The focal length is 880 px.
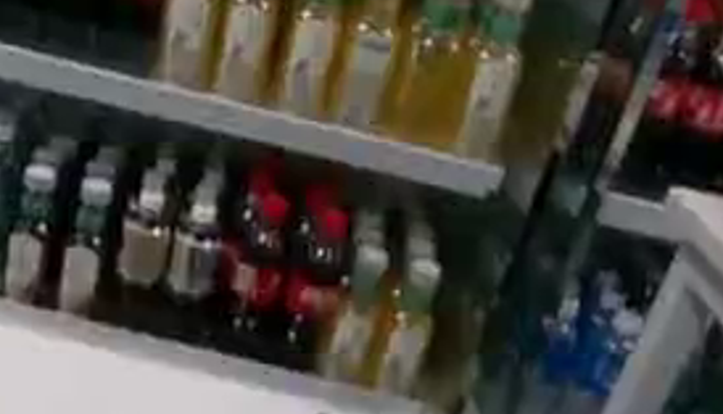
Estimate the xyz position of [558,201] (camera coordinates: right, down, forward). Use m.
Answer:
(0.205, -0.004, 0.990)

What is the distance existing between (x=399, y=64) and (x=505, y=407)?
0.427 metres

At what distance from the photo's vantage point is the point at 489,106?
3.471 feet

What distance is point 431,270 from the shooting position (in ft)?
3.665

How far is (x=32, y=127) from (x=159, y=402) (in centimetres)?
94.8

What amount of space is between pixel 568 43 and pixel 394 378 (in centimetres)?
45.6

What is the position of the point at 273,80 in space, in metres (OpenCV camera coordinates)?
(-0.108, -0.149, 1.048)

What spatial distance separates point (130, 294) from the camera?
3.587 ft

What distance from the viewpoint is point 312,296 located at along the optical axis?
1.098 m

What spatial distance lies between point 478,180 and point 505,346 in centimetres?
19.8

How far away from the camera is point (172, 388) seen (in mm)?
334

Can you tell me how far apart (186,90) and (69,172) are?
0.749ft

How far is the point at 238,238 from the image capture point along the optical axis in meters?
1.094

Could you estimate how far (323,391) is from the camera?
1.123 m

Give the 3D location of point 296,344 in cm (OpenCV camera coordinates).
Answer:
(-8.7, 17.9, 113.5)

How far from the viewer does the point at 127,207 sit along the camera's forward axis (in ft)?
3.624

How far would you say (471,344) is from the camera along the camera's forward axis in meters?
1.069

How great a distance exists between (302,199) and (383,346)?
21.8cm
